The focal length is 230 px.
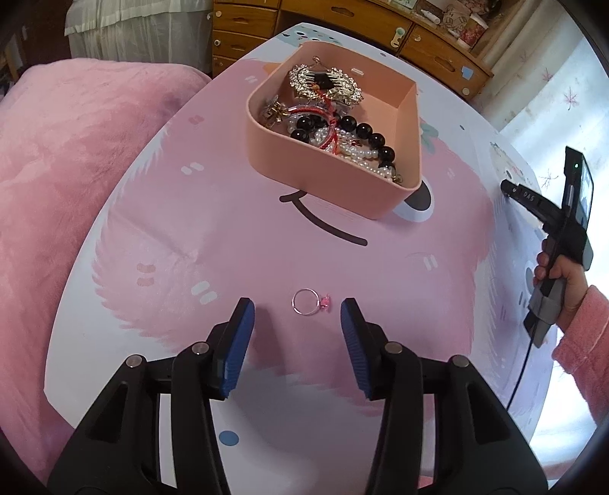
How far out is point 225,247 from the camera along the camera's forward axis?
146 millimetres

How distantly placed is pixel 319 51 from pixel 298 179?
0.171 meters

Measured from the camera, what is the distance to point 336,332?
0.141 meters

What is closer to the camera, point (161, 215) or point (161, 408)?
point (161, 408)

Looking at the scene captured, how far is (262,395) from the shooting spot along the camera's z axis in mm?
118

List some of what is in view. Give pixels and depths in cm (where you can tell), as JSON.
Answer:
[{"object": "pink charm", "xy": [310, 302], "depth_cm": 14.5}, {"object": "pink tray", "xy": [335, 198], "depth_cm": 16.6}, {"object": "pink fleece blanket", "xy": [57, 171]}, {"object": "pink sleeve", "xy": [585, 346]}]

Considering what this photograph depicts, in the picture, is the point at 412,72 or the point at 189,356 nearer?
the point at 189,356

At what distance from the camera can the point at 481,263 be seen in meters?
0.188

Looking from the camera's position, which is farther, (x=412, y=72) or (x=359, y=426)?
(x=412, y=72)

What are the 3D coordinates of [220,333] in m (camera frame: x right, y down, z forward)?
(-0.032, 0.039, 0.087)

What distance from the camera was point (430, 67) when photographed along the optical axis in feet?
1.952

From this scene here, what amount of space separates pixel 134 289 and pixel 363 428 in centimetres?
18.3

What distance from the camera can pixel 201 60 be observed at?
92.2cm

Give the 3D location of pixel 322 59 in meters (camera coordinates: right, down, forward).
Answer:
(0.026, -0.204, 0.207)

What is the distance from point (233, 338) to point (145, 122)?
46.9 centimetres

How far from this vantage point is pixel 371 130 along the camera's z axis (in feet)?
0.622

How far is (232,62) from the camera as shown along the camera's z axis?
0.901 meters

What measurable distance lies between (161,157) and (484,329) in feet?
1.099
